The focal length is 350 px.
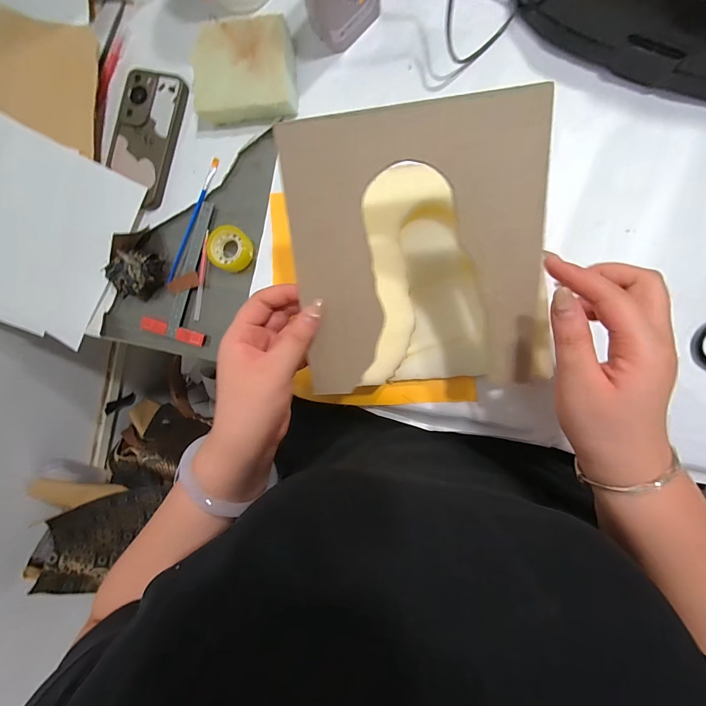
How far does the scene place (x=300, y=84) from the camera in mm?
401

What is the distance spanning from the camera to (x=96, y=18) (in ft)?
1.449

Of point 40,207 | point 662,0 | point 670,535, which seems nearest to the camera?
point 670,535

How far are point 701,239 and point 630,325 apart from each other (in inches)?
9.34

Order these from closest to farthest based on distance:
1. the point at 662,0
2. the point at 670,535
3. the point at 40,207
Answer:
1. the point at 670,535
2. the point at 662,0
3. the point at 40,207

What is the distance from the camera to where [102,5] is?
0.446 meters

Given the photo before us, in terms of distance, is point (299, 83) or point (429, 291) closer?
point (429, 291)

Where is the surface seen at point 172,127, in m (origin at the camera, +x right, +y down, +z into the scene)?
(-0.221, -0.276, 0.424)

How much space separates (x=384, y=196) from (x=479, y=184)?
0.109 metres

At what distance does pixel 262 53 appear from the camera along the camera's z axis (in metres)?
0.384

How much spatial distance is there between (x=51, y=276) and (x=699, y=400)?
33.86 inches

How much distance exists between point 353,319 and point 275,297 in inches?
2.58

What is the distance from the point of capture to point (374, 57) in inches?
15.46

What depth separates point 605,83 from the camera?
0.361 m

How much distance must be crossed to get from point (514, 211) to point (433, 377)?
0.175 m

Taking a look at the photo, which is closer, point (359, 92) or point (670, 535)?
point (670, 535)

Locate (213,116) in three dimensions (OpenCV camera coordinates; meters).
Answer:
(-0.166, -0.282, 0.413)

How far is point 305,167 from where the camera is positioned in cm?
24.4

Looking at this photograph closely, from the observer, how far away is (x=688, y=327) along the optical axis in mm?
344

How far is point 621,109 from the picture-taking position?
35.8 centimetres

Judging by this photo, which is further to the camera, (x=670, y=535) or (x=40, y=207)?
(x=40, y=207)

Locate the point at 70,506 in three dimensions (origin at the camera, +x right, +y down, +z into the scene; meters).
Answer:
(-0.566, 0.307, 0.694)

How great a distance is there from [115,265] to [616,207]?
0.552 meters
